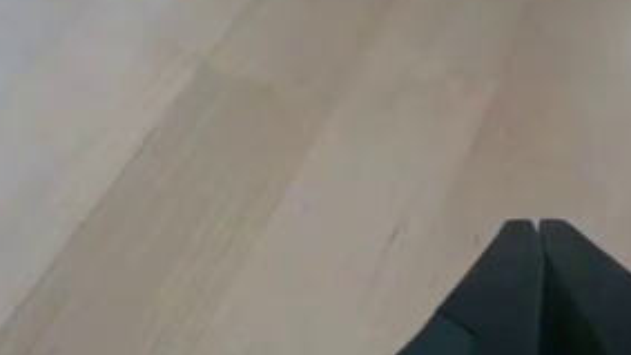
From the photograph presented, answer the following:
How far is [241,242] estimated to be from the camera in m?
0.220

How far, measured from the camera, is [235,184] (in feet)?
0.755

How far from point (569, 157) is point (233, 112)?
4.46 inches

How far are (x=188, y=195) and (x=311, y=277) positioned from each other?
46 millimetres

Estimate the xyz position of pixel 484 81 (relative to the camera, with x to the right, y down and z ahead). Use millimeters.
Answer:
(61, -34, 254)

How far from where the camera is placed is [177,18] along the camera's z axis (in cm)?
26.8

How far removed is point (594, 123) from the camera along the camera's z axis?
244 millimetres

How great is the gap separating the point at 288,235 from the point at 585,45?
5.39 inches

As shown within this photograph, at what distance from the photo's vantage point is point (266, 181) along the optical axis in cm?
23.1

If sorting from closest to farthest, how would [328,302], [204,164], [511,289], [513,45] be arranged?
[511,289] → [328,302] → [204,164] → [513,45]

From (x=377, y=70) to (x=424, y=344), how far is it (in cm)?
19.6

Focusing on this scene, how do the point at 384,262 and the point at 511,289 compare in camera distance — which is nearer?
the point at 511,289

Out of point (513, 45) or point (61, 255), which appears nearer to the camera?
point (61, 255)

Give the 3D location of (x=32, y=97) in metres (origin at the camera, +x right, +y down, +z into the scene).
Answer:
(-0.087, -0.026, 0.249)

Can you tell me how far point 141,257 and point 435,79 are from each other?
113 millimetres

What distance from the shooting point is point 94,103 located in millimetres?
247

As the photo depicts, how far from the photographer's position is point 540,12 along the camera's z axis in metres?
0.274

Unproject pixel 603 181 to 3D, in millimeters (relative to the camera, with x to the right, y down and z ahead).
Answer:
(96, 2, 230)

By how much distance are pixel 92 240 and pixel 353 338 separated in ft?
0.259

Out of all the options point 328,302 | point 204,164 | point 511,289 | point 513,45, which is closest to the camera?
point 511,289

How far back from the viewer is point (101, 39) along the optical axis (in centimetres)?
26.3

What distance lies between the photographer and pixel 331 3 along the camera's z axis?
274mm
